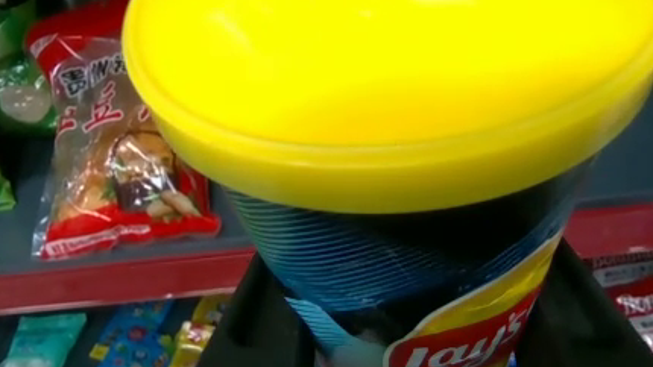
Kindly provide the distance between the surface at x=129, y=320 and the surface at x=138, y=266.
About 50.5 cm.

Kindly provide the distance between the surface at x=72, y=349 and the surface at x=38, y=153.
About 44.1 cm.

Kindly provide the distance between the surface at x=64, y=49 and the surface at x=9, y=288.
About 23.3 cm.

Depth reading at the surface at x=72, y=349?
About 89.4 cm.

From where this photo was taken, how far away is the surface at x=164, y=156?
About 44.2 cm.

